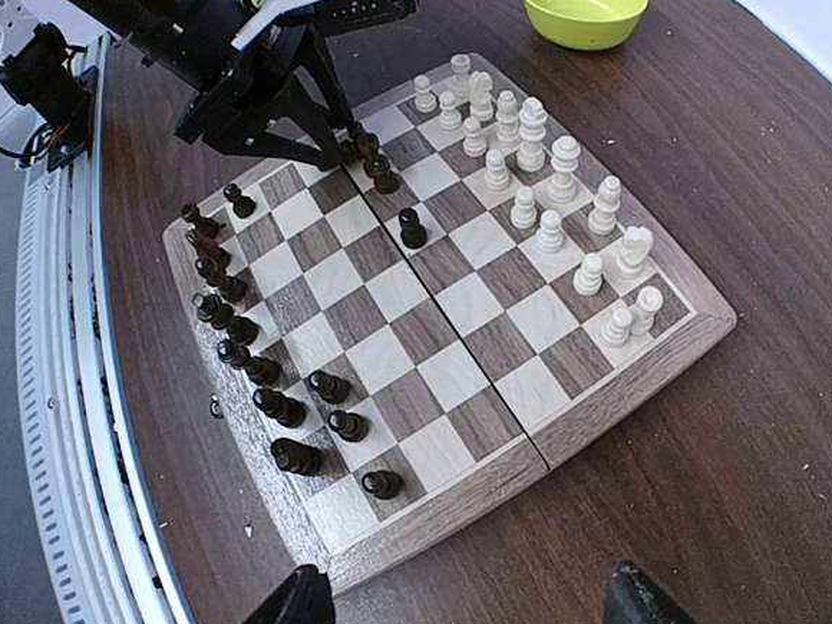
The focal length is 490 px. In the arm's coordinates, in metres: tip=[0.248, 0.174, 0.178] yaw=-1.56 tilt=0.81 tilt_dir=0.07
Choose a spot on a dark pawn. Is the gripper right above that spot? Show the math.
Dark pawn: pixel (273, 403)
Going straight down, the gripper lands at: (486, 550)
Offset right in the image ≈ -0.101 m
Offset up in the image ≈ 0.071 m
Image right, in the arm's axes = (cos(yaw), sin(yaw)) = (cos(-1.56), sin(-1.56)) = (0.011, -1.000)
Image up, in the arm's axes = (-sin(yaw), cos(yaw)) = (1.000, 0.011)
Move = offset right × image right + offset up × image up = -0.101 × (0.011, -1.000) + 0.071 × (1.000, 0.011) = (0.070, 0.102) m
Goal = tip + move = (0.248, 0.174) + (0.070, 0.102) = (0.318, 0.276) m
Distance to move = √(0.070² + 0.102²) = 0.124 m
Lined up (within 0.02 m)? 0.124 ≥ 0.02, so no
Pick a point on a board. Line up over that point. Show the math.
Board: pixel (476, 362)
Going straight down, the gripper lands at: (486, 550)
Offset right in the image ≈ -0.002 m
Offset up in the image ≈ 0.100 m
Image right, in the arm's axes = (cos(yaw), sin(yaw)) = (cos(-1.56), sin(-1.56)) = (0.011, -1.000)
Image up, in the arm's axes = (-sin(yaw), cos(yaw)) = (1.000, 0.011)
Move = offset right × image right + offset up × image up = -0.002 × (0.011, -1.000) + 0.100 × (1.000, 0.011) = (0.100, 0.003) m
Goal = tip + move = (0.248, 0.174) + (0.100, 0.003) = (0.348, 0.177) m
Distance to move = √(0.100² + 0.003²) = 0.100 m
Already lined up (within 0.02 m)? 0.100 ≥ 0.02, so no
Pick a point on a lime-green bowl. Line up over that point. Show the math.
Lime-green bowl: pixel (585, 27)
Going straight down, the gripper lands at: (486, 550)
Offset right in the image ≈ 0.098 m
Offset up in the image ≈ 0.365 m
Image right, in the arm's axes = (cos(yaw), sin(yaw)) = (cos(-1.56), sin(-1.56)) = (0.011, -1.000)
Image up, in the arm's axes = (-sin(yaw), cos(yaw)) = (1.000, 0.011)
Move = offset right × image right + offset up × image up = 0.098 × (0.011, -1.000) + 0.365 × (1.000, 0.011) = (0.366, -0.094) m
Goal = tip + move = (0.248, 0.174) + (0.366, -0.094) = (0.614, 0.080) m
Distance to move = √(0.366² + (-0.094)²) = 0.378 m
Already lined up (within 0.02 m)? 0.378 ≥ 0.02, so no
